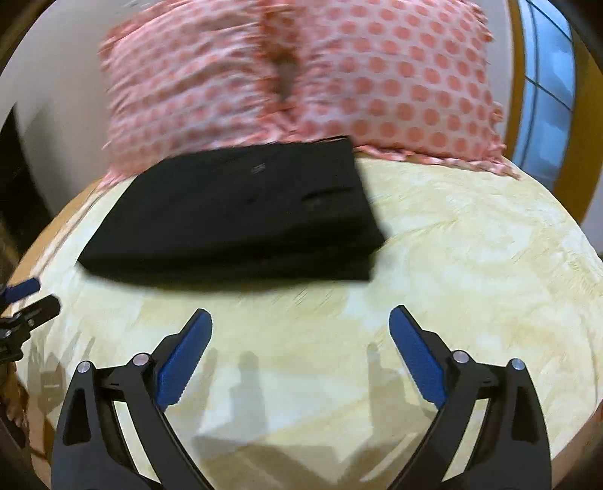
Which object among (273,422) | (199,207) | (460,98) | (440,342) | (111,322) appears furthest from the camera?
(460,98)

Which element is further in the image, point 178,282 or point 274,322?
point 178,282

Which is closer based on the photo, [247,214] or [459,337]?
[459,337]

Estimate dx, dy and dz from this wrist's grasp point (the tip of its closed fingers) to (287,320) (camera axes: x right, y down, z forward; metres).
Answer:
(-0.009, 0.012, 0.017)

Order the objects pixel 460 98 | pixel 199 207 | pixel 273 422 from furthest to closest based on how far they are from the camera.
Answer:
pixel 460 98 > pixel 199 207 > pixel 273 422

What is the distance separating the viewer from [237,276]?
156mm

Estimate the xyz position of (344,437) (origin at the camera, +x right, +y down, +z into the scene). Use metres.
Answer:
(0.023, 0.098, 0.088)

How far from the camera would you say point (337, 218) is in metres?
0.143

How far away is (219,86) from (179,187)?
0.223 metres

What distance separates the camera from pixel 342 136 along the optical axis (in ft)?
1.118

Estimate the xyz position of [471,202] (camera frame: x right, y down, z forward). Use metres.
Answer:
(0.217, -0.055, 0.232)

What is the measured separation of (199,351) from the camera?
95 mm

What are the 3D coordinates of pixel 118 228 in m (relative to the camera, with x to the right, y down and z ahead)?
(-0.208, -0.020, 0.207)

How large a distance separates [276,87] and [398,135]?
0.261 metres

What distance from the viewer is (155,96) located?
1.056ft

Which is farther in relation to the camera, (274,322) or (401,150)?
(401,150)

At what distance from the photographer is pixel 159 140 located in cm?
36.3

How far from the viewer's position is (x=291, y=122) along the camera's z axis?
39.0cm

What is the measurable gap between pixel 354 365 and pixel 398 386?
2.9cm

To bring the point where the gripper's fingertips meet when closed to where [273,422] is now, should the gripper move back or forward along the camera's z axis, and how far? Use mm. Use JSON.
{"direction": "back", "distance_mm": 32}

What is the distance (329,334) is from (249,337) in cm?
5.1

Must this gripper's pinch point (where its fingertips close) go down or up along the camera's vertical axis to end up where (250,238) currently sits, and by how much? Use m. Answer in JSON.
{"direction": "up", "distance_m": 0.041}

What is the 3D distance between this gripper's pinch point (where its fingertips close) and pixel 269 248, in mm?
45

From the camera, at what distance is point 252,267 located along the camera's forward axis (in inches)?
6.02

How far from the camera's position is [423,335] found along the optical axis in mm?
81

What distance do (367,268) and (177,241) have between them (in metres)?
0.140

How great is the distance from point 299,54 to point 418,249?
15.54 inches
